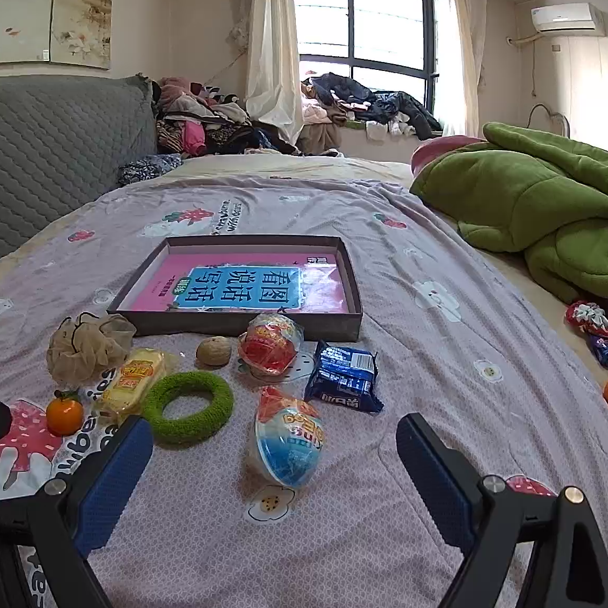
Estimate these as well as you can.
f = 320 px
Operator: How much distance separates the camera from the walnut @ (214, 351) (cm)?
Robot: 30.2
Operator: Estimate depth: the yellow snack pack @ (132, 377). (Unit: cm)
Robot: 26.8
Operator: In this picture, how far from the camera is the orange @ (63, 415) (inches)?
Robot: 9.2
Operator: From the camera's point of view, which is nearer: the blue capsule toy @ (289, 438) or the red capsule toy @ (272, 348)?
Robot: blue capsule toy
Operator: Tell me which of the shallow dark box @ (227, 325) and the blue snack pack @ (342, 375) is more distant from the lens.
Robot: shallow dark box
